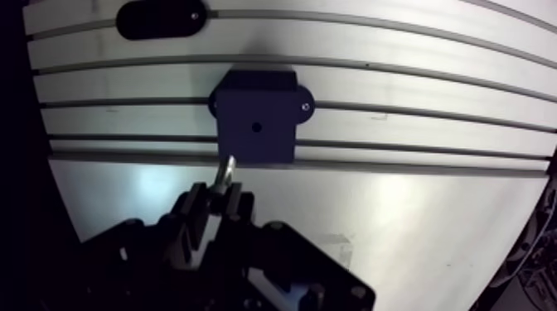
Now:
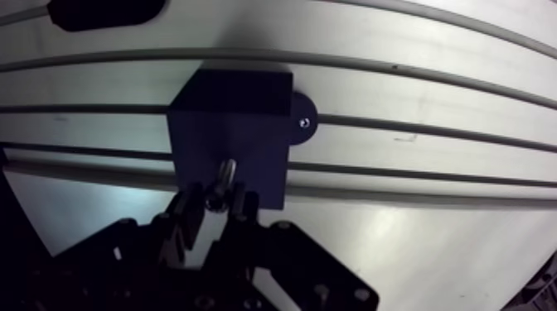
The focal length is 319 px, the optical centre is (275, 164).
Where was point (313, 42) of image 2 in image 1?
[309, 49]
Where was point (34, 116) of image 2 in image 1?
[86, 109]
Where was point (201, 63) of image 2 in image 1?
[231, 65]
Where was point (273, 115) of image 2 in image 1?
[287, 92]
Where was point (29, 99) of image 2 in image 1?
[83, 95]
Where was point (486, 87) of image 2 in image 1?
[438, 75]
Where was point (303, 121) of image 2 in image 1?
[304, 105]
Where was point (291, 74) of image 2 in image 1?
[294, 72]
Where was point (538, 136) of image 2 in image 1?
[488, 112]
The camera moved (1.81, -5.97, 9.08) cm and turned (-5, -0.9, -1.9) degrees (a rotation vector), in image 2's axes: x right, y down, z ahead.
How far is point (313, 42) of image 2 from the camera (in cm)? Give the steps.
Same point in image 1: (309, 49)
Lens distortion: too large to triangulate
Estimated depth ≈ 21.6 cm
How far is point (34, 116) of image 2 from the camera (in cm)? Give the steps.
Same point in image 1: (86, 109)
Lens distortion: too large to triangulate
Estimated depth ≈ 26.3 cm
